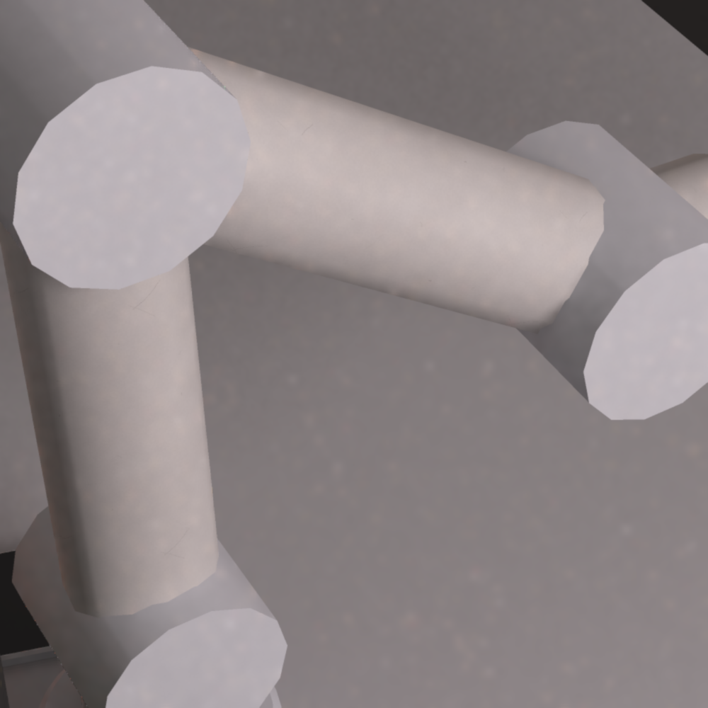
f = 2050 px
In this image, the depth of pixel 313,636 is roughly 104 cm.
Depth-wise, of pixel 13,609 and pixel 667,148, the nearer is pixel 13,609.
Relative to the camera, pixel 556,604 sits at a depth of 106 cm.
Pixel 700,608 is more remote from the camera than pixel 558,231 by 25 cm.
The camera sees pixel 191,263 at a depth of 126 cm.
